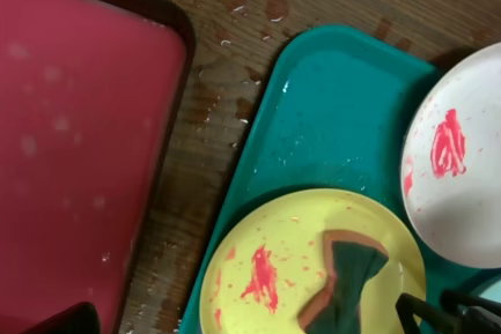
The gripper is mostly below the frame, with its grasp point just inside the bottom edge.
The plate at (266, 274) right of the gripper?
nope

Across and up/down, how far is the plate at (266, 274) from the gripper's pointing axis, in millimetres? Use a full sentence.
It's 10 mm to the left and 125 mm down in the gripper's frame.

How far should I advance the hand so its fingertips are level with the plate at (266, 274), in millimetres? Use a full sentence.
In the gripper's forward direction, the gap from the tips to the plate at (266, 274) measures 176 mm.

